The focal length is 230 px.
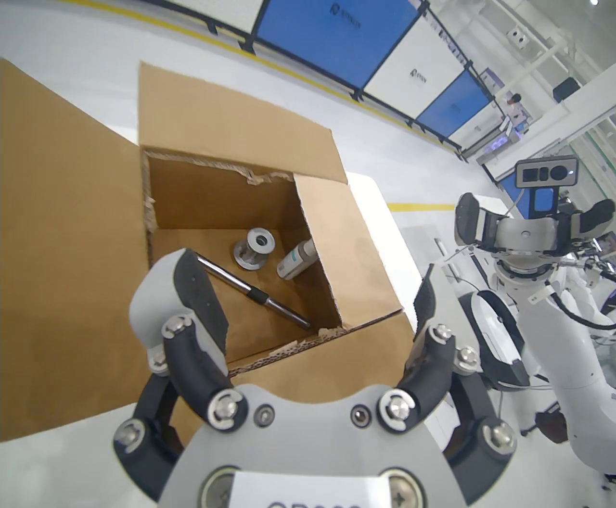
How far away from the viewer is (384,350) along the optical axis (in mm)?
282

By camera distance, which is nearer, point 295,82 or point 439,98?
point 295,82

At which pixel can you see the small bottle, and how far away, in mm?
[293,260], 387 mm

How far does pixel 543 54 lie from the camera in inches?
139.54

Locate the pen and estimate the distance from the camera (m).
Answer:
[268,300], 0.386 m

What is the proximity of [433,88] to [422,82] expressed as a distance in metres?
0.27

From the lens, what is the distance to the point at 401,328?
317 millimetres

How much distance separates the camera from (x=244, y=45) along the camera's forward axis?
1898 mm

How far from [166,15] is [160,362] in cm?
257.4

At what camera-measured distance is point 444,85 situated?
308.1 centimetres

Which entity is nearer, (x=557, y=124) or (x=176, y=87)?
(x=176, y=87)

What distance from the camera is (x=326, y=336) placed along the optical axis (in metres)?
0.26

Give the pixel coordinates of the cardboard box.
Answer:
(72,239)

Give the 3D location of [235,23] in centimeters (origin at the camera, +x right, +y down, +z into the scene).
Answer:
(-64.2, -188.3, 175.0)

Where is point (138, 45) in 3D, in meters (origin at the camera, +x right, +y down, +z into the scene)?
(-1.102, -1.312, 1.317)

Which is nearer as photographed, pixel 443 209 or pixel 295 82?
pixel 295 82

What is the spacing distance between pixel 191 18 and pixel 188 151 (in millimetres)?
2425

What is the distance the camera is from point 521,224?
254 mm

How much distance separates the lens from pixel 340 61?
233.8 cm

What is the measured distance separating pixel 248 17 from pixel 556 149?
5.86m
